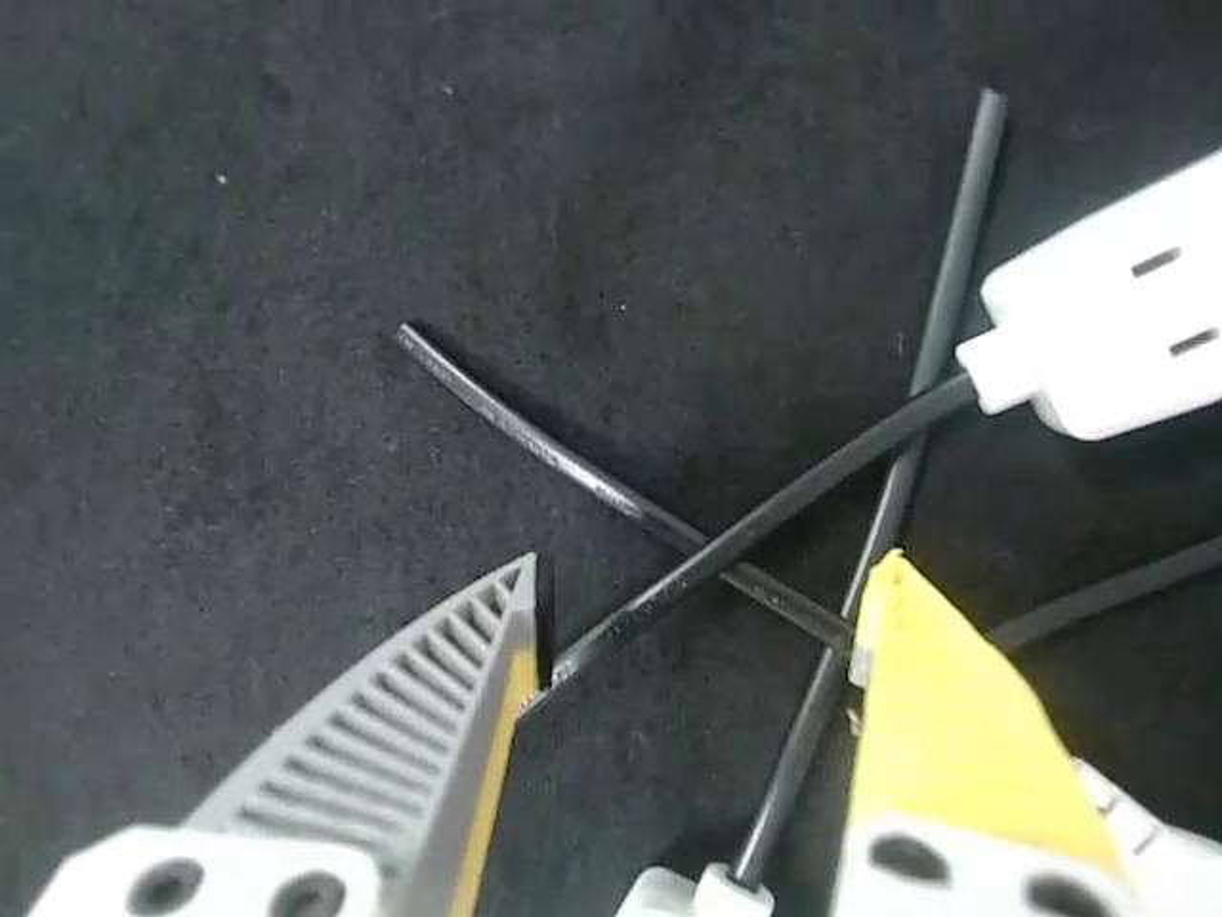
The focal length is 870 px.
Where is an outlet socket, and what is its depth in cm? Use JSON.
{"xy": [1125, 318], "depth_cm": 11.7}
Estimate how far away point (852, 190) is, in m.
0.141
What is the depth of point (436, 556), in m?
0.154
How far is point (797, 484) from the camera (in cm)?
14.2
